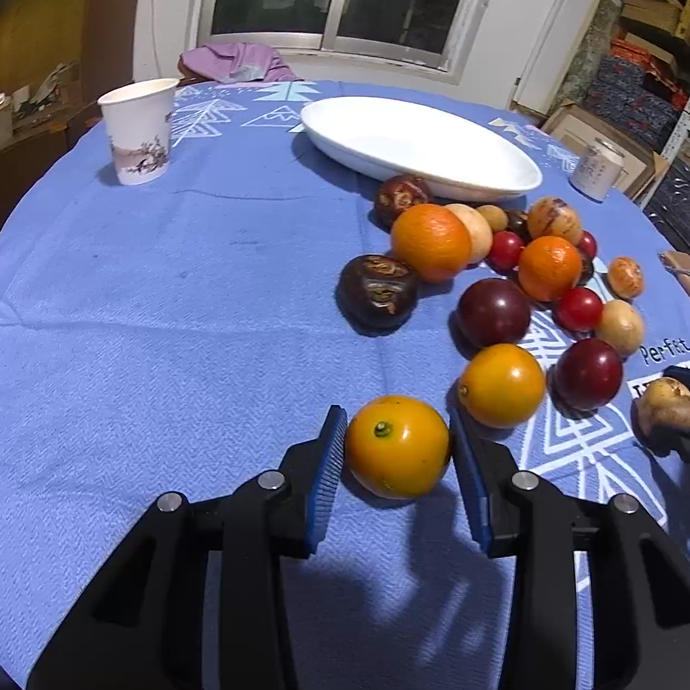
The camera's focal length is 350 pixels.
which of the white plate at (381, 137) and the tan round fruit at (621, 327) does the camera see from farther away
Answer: The white plate is the more distant one.
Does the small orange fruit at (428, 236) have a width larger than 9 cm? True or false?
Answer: False.
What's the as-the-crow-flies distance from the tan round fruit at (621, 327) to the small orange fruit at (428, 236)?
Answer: It comes to 14 cm.
